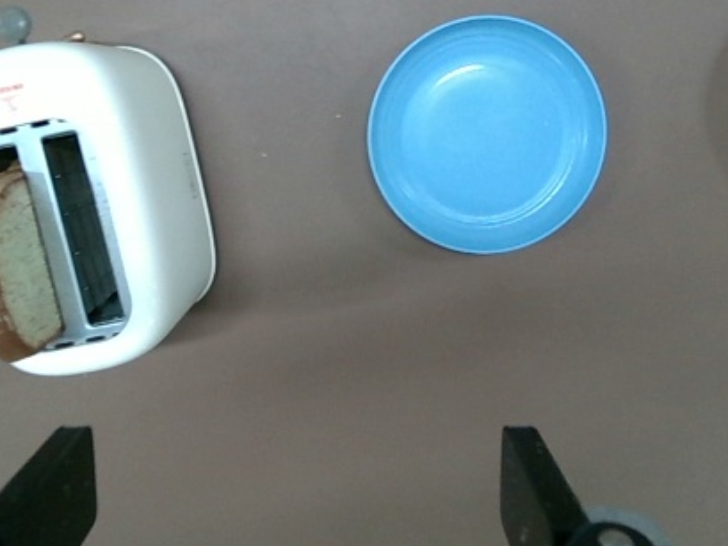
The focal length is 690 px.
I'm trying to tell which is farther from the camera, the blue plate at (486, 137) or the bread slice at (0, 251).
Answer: The blue plate
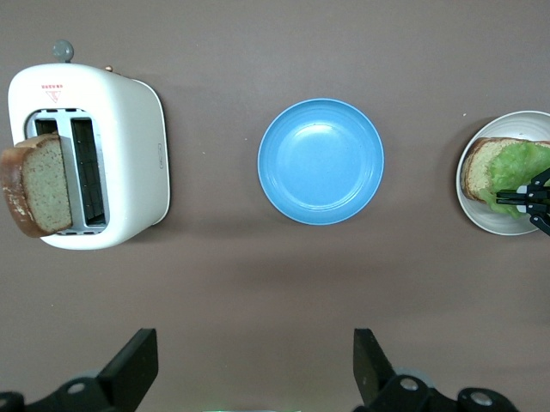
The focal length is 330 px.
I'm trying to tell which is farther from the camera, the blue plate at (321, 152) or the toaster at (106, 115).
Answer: The blue plate
